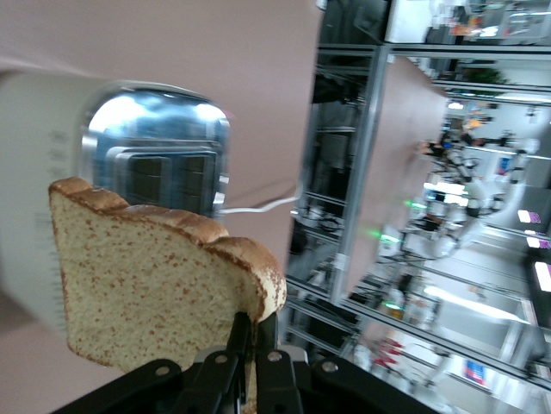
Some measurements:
Q1. What's the distance from my viewpoint to the toaster near <159, 164>, in cm? Digits only.
A1. 27.1

Q2. Is the surface at <374, 78> nearer the camera than the bread near <155, 285>, or is it the reverse?
A2. bread near <155, 285>

Q3. How much depth separates the surface at <116, 117> from the surface at <399, 57>, in cm? Digits only.
A3. 118.1

Q4. What distance is the surface at <203, 318> from the camera at, in cm? Digits only.
A4. 15.7

Q5. How far is the surface at <203, 318> from the bread near <155, 285>, in cm? Digits only.
A5. 3.0

Q6. Tell me how far into the scene the surface at <498, 363> sits, measured from the camera. [cm] Digits only.
A6. 140.2

